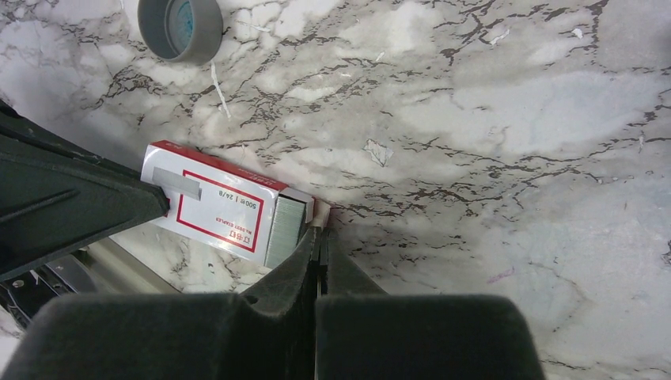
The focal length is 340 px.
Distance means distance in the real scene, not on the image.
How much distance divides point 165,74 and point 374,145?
111 mm

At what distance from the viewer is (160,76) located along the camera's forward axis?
169mm

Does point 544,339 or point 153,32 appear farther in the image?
point 153,32

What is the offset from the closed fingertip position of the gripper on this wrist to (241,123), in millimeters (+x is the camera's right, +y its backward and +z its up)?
(-38, -7, 50)

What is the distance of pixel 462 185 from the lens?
0.126 meters

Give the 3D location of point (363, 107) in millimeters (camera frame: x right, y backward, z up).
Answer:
(10, -133, 33)

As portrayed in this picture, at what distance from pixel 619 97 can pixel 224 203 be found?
14.9cm

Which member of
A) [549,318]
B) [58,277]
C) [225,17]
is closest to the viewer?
[549,318]

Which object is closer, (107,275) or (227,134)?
(227,134)

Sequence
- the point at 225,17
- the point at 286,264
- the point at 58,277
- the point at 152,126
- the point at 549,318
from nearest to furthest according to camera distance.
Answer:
the point at 286,264, the point at 549,318, the point at 225,17, the point at 152,126, the point at 58,277

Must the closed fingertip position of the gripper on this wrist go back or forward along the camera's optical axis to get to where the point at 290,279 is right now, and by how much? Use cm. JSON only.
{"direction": "back", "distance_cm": 6.1}

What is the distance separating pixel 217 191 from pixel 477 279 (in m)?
0.116

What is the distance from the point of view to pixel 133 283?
8.08 inches

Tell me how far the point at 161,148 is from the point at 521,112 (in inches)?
5.86

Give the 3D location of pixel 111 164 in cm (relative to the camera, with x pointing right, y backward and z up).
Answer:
(-10.5, -15.9, 1.3)

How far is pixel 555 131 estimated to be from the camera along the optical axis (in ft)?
0.360

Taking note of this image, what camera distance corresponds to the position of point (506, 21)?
0.108m

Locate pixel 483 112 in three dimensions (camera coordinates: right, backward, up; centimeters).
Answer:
(5.0, -11.7, 2.7)

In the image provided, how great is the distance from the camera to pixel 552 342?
0.127 m

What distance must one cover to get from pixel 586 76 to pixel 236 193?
0.442 ft

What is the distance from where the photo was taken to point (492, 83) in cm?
11.4

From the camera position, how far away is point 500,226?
4.88 inches

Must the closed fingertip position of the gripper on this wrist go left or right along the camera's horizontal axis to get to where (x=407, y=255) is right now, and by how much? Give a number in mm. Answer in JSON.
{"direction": "right", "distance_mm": 34}

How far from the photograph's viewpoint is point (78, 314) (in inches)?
1.29

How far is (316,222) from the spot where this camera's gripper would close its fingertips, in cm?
0.8

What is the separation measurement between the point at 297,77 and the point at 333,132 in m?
0.027

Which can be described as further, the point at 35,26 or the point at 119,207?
the point at 35,26
